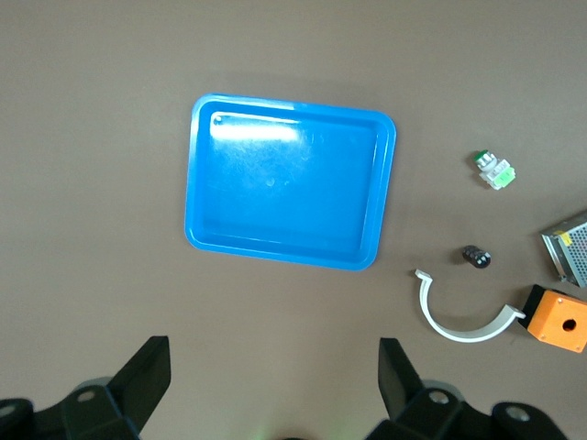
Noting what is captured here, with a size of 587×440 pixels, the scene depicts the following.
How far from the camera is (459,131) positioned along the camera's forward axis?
0.583m

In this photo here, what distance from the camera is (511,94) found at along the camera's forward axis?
56.7cm

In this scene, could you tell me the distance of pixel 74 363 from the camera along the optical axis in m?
0.717

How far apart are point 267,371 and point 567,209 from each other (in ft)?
1.995

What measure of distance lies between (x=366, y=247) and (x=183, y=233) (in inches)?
12.95

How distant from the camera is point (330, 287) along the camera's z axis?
648 millimetres

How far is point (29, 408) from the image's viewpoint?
10.0cm

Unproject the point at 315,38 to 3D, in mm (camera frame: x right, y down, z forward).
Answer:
(32, -300, 574)

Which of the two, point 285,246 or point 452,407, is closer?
point 452,407

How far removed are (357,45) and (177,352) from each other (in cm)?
64.7

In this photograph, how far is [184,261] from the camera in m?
0.659

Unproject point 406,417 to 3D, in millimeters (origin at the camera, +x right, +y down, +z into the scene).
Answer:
(29, 51, 93)

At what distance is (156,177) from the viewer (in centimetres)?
63.4

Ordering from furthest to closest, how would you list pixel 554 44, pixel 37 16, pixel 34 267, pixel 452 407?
pixel 34 267 → pixel 37 16 → pixel 554 44 → pixel 452 407

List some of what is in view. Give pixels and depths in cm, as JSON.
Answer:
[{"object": "blue tray", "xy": [191, 183], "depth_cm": 60.6}]

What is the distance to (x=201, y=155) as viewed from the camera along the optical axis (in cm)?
60.5

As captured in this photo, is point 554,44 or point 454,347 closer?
point 554,44

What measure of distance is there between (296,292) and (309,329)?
0.076 meters
